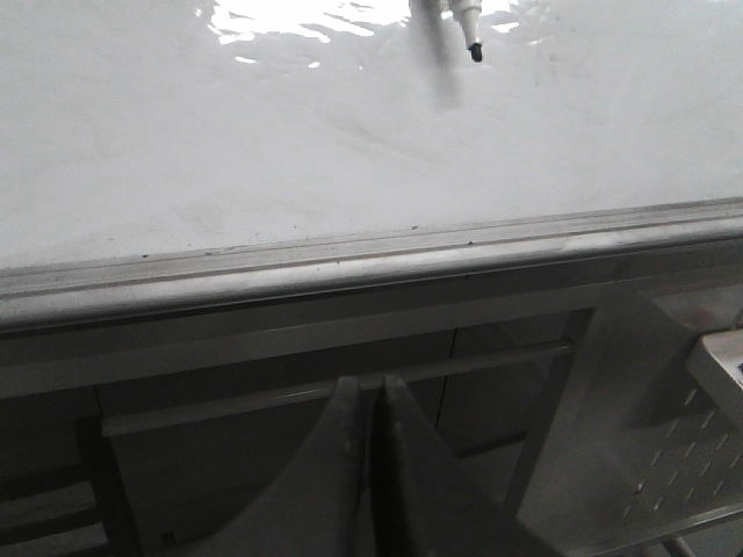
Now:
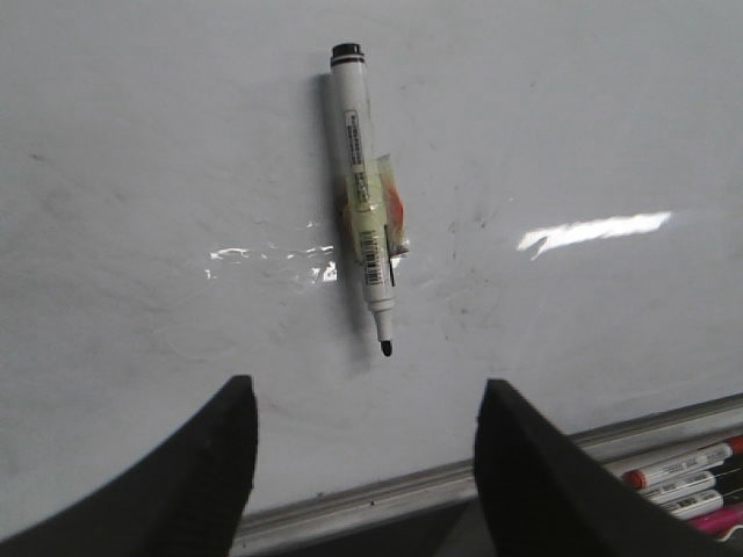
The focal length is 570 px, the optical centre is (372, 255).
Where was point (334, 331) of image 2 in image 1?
[419, 61]
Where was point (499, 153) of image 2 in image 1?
out of view
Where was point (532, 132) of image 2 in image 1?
out of view
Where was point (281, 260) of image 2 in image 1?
out of view
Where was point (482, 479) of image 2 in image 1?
on the gripper
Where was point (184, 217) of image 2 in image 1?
out of view
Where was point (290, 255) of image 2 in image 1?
out of view
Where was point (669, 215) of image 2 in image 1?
out of view
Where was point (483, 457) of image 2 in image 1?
on the gripper
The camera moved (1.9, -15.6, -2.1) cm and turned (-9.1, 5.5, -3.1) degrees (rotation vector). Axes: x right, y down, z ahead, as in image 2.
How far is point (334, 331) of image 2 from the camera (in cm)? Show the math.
Match in image 1: (419, 61)
Lens distortion: small
Corrected for the turn = (419, 61) rotated by (9.1, -5.5, 3.1) degrees = (379, -44)
Disparity in y = -44 - 331 = -375 px
Pixels from centre = -44 - 255 = -299 px
Depth = (focal length * move down - pixels from centre * move ahead) / disparity = (570 * (-15.6) - (-299) * (-2.1)) / (-375) = (-8892 - 627.9) / (-375) = -9519.9 / (-375) = 25.4 cm
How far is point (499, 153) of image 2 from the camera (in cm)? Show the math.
Match in image 1: out of view, so can't triangulate
Depth by eye ~ 28.0 cm
